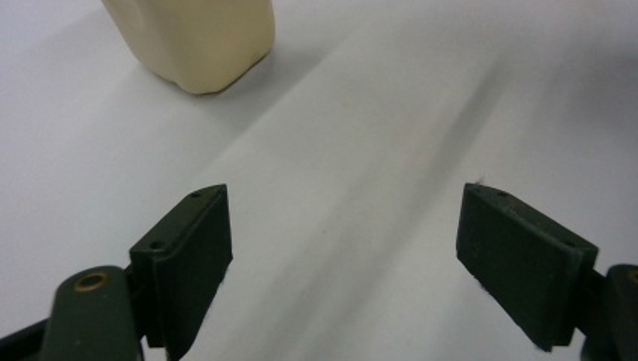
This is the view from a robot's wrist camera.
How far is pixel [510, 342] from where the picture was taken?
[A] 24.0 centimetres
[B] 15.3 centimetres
[B]
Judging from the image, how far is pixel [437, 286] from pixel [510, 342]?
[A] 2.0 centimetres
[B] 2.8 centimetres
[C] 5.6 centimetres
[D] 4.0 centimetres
[D]
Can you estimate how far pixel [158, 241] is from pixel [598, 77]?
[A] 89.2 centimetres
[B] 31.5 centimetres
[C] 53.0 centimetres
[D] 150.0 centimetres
[B]
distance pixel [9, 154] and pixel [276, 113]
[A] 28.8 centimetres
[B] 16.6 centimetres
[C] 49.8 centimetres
[B]
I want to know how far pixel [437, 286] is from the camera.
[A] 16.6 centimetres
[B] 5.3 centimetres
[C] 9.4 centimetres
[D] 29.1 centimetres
[A]
